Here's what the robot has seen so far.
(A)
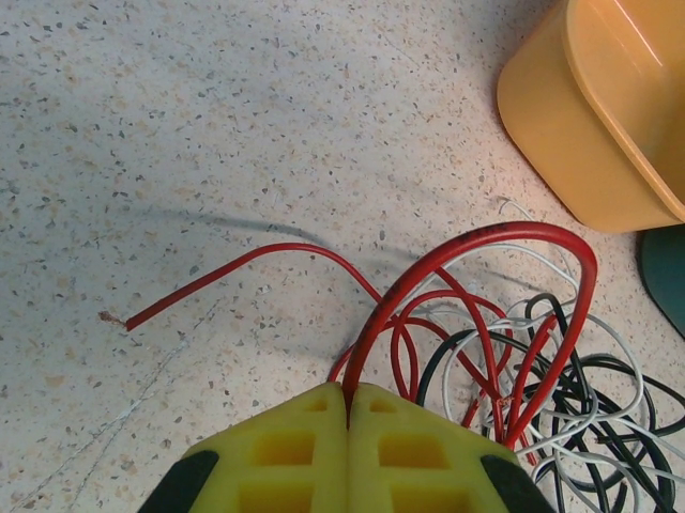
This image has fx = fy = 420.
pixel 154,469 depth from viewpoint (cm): 15.3
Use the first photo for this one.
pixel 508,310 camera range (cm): 24.3
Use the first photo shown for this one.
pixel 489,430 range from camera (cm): 21.9
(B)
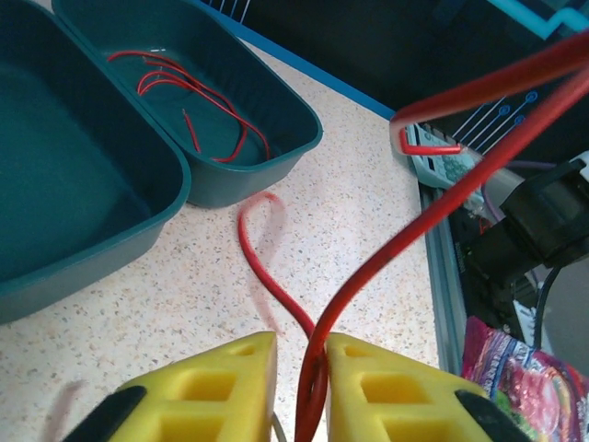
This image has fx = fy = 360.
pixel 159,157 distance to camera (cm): 25.5
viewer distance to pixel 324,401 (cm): 8.1
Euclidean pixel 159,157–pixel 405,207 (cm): 31.1
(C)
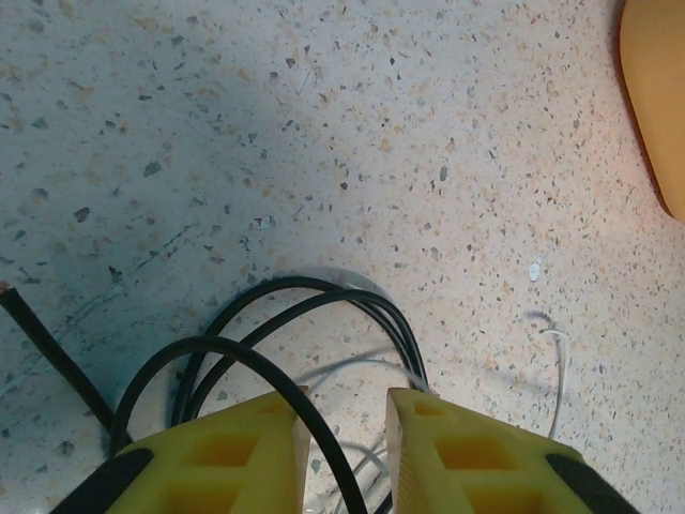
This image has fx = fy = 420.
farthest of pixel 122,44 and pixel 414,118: pixel 414,118
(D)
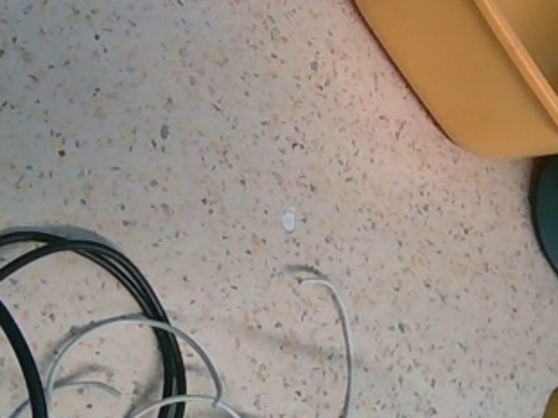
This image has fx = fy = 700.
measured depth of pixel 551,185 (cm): 37.4
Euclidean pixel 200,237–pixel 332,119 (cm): 8.9
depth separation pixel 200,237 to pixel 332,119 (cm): 5.3
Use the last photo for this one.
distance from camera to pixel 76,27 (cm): 23.3
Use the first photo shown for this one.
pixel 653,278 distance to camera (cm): 29.5
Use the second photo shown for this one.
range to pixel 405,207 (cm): 45.4
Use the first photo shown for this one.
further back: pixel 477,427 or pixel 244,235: pixel 477,427
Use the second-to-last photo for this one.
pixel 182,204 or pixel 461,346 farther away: pixel 461,346
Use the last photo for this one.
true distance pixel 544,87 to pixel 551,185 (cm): 10.0
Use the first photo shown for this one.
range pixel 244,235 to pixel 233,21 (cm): 10.9
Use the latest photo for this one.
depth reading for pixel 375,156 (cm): 31.9
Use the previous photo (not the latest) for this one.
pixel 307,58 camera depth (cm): 12.0
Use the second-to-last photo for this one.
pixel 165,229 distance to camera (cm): 10.3
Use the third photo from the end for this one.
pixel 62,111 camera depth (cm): 30.0
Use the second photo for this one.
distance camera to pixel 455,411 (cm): 5.7
